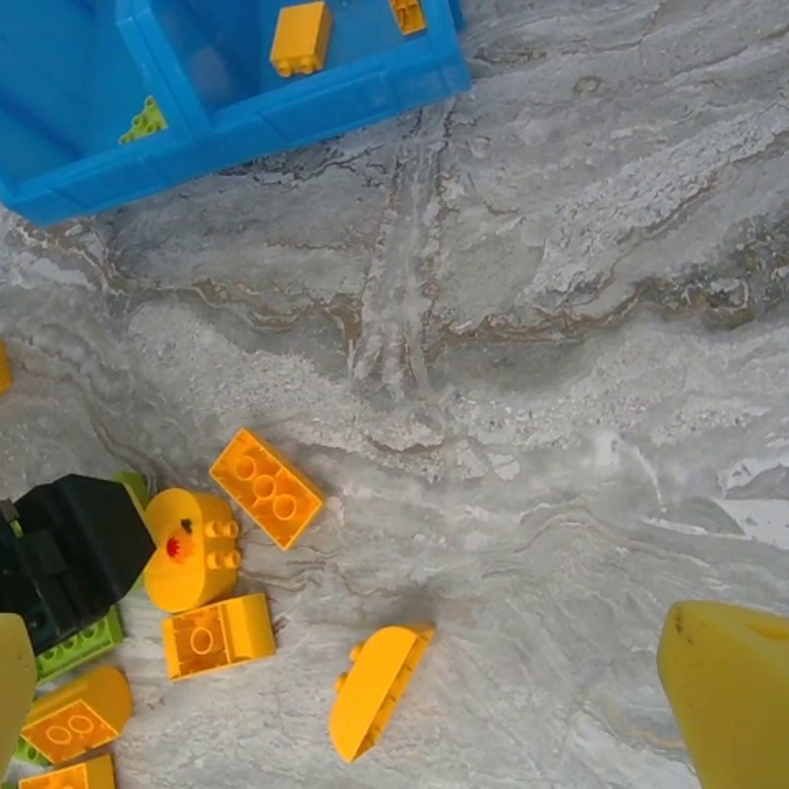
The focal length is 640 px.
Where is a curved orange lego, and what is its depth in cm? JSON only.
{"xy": [372, 689], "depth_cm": 27.8}
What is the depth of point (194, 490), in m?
0.375
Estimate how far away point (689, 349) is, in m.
0.289
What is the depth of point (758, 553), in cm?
26.1
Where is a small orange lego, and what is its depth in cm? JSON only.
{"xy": [258, 477], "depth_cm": 33.8}
